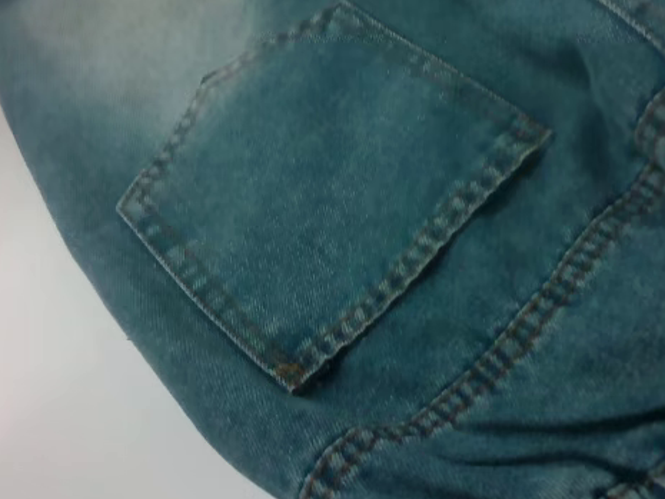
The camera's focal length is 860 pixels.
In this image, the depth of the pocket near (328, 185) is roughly 302 mm.
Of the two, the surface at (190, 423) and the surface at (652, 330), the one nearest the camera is the surface at (652, 330).
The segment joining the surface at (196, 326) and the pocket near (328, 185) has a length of 66 mm.
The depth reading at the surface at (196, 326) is 298 mm.
